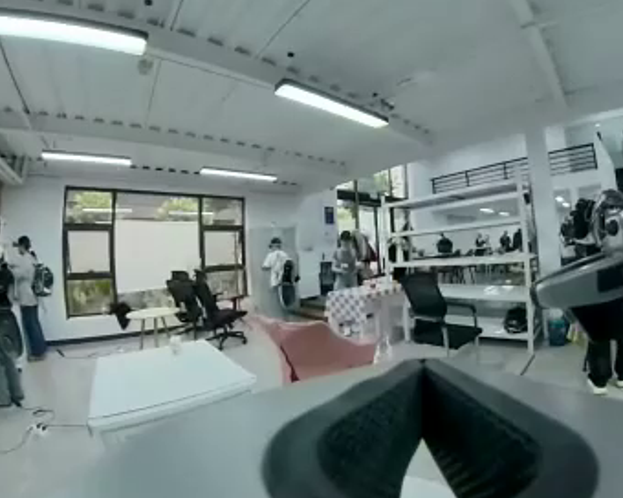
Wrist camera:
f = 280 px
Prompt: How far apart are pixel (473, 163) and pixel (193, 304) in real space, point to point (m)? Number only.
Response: 6.87

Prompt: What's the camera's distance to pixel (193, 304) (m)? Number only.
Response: 4.50

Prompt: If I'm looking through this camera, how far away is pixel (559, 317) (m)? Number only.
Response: 2.13

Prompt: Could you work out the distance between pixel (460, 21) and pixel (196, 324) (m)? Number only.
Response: 5.22

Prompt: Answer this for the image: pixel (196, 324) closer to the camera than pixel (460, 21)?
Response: No.

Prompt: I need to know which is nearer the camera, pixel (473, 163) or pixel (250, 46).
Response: pixel (250, 46)

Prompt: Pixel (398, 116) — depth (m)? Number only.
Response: 3.05

